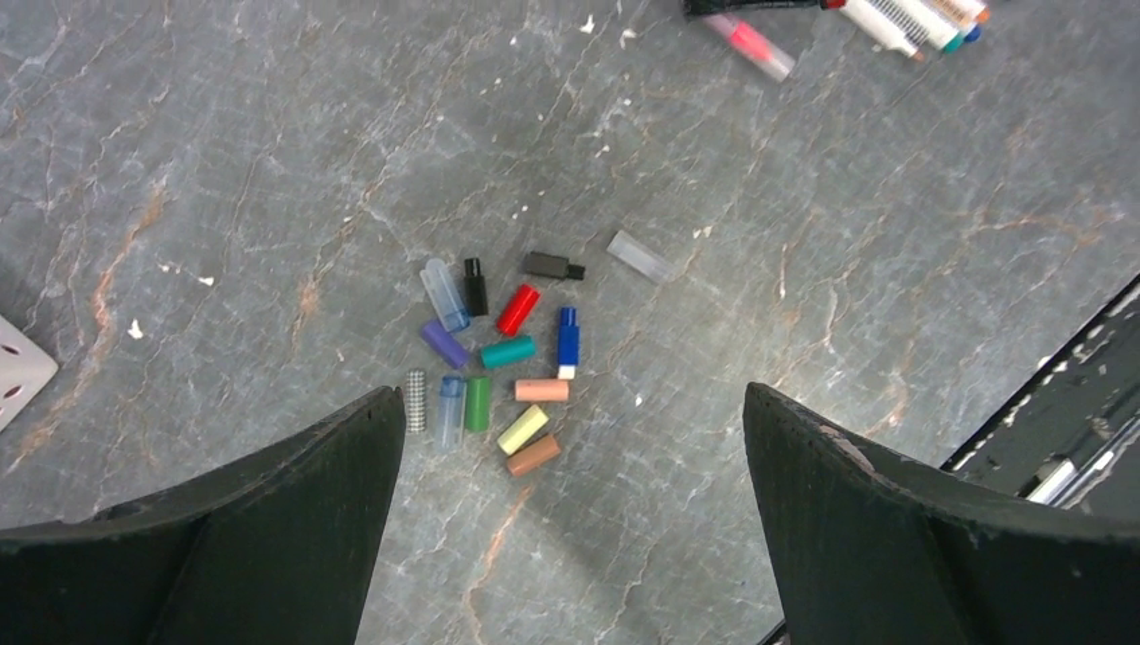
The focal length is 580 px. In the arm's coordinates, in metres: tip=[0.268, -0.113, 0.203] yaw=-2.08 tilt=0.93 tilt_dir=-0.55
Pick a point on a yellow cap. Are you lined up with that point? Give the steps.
Yellow cap: at (533, 419)
Spot straight below the gripper: (557, 371)
Error right in the picture ≈ -0.014 m
Error up in the picture ≈ -0.028 m
Picture right, in the arm's axes = (cos(yaw), sin(yaw)) = (cos(-2.08), sin(-2.08)) = (-0.487, -0.873)
Picture up, in the arm's axes = (-sin(yaw), cos(yaw)) = (0.873, -0.487)
Move = error right * picture right + error up * picture up = -0.014 * (-0.487, -0.873) + (-0.028) * (0.873, -0.487) = (-0.018, 0.026) m
Target = tip + move = (0.268, -0.113) + (-0.018, 0.026) = (0.250, -0.087) m
Length of the move = sqrt((-0.018)^2 + 0.026^2) = 0.032 m
Lined up (within 0.02 m)? 0.032 >= 0.02, so no
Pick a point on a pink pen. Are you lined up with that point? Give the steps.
Pink pen: at (749, 43)
Spot straight below the gripper: (557, 371)
Error right in the picture ≈ 0.120 m
Error up in the picture ≈ 0.200 m
Picture right, in the arm's axes = (cos(yaw), sin(yaw)) = (cos(-2.08), sin(-2.08)) = (-0.487, -0.873)
Picture up, in the arm's axes = (-sin(yaw), cos(yaw)) = (0.873, -0.487)
Move = error right * picture right + error up * picture up = 0.120 * (-0.487, -0.873) + 0.200 * (0.873, -0.487) = (0.116, -0.202) m
Target = tip + move = (0.268, -0.113) + (0.116, -0.202) = (0.384, -0.315) m
Length of the move = sqrt(0.116^2 + (-0.202)^2) = 0.233 m
Lined up (within 0.02 m)? 0.233 >= 0.02, so no
